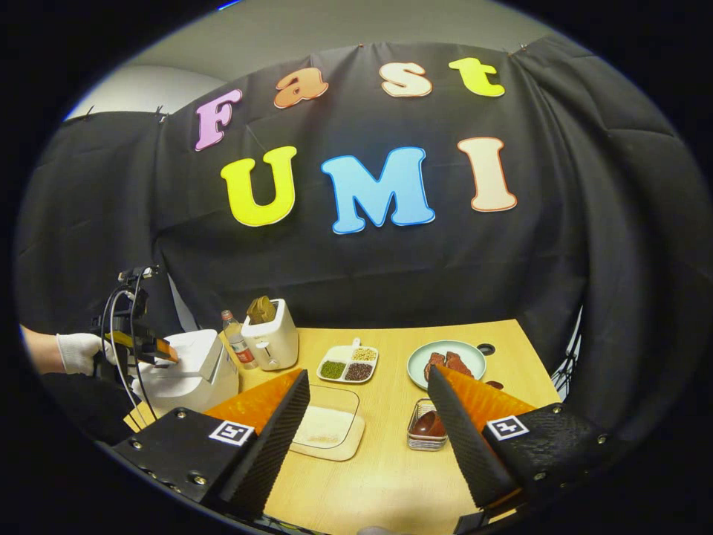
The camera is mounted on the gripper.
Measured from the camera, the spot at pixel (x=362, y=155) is 74.0 centimeters away.
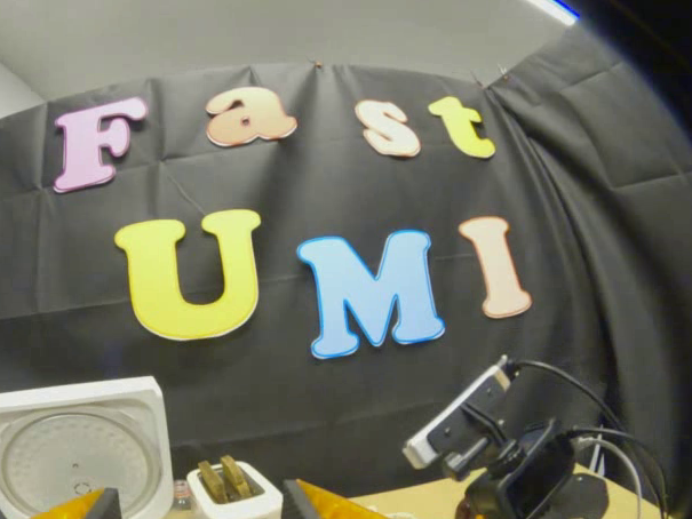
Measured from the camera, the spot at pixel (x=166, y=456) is 36.3 centimeters away.
